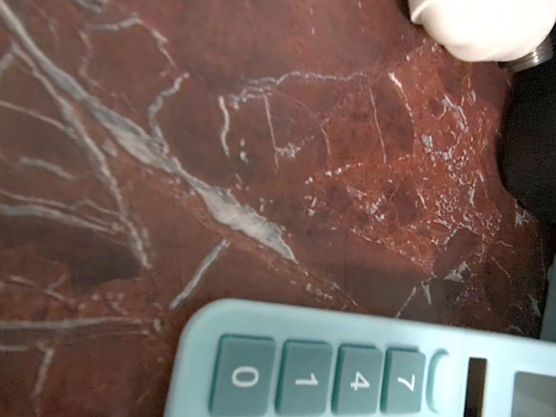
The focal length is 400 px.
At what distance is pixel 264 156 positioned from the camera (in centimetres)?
12.2

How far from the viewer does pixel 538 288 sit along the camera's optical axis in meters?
0.21

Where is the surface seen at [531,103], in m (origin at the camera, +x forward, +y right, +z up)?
(0.182, 0.120, 0.046)

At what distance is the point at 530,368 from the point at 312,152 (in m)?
0.11

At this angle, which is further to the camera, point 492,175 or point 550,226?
point 550,226

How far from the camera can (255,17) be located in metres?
0.12

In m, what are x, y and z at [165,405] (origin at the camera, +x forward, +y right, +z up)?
(0.105, -0.028, -0.048)

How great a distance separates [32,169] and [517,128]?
7.51 inches

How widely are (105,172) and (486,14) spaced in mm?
130

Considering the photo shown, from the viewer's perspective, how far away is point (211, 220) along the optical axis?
0.11 m

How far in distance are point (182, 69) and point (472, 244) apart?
141 millimetres

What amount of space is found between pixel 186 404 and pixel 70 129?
0.06 m

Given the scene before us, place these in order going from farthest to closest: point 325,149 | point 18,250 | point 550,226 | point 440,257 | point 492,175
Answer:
point 550,226, point 492,175, point 440,257, point 325,149, point 18,250

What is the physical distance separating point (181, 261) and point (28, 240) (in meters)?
0.03

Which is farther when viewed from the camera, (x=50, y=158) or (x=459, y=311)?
(x=459, y=311)

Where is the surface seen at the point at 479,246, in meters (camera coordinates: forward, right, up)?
(0.181, 0.095, -0.017)

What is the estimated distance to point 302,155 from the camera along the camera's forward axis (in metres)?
0.13

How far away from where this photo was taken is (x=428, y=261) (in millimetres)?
161

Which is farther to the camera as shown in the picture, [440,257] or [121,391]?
[440,257]

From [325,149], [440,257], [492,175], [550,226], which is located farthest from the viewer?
[550,226]

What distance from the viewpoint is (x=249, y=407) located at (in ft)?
0.33

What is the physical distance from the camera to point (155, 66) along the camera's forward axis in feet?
0.35

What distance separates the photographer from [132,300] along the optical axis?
3.99 inches
